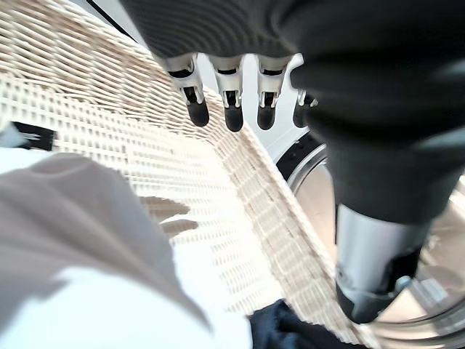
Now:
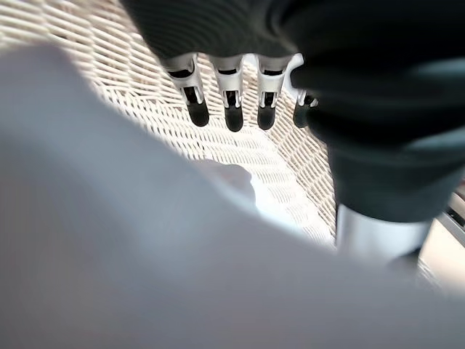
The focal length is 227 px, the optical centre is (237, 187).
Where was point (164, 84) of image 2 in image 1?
[95, 85]
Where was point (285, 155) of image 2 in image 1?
[228, 170]
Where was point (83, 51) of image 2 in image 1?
[3, 43]
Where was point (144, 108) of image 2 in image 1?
[66, 105]
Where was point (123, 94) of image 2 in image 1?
[45, 89]
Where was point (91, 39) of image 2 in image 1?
[12, 32]
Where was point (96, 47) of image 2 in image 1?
[18, 41]
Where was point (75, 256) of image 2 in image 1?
out of view
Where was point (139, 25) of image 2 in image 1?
on the gripper
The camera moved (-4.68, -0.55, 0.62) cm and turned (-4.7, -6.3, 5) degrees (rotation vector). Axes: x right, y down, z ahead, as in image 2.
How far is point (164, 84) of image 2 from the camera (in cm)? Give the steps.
Same point in image 1: (95, 85)
Lens distortion: small
Without the rotation = (95, 85) rotated by (4.7, 6.3, -5) degrees = (114, 81)
Parallax in x = 114 - 164 = -50 px
Pixels from centre = 114 - 237 = -123 px
Depth = (focal length * move right - pixels from centre * move ahead) / parallax = (227 * (-4.68) - (-123) * 0.62) / (-50) = (-1062.36 - (-76.26)) / (-50) = -986.1 / (-50) = 19.7 cm
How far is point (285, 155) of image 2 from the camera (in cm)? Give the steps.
Same point in image 1: (228, 170)
Lens distortion: small
Without the rotation = (228, 170) rotated by (4.7, 6.3, -5) degrees = (251, 151)
Parallax in x = 251 - 285 = -34 px
Pixels from centre = 251 - 237 = 14 px
Depth = (focal length * move right - pixels from centre * move ahead) / parallax = (227 * (-4.68) - 14 * 0.62) / (-34) = (-1062.36 - 8.68) / (-34) = -1071.04 / (-34) = 31.5 cm
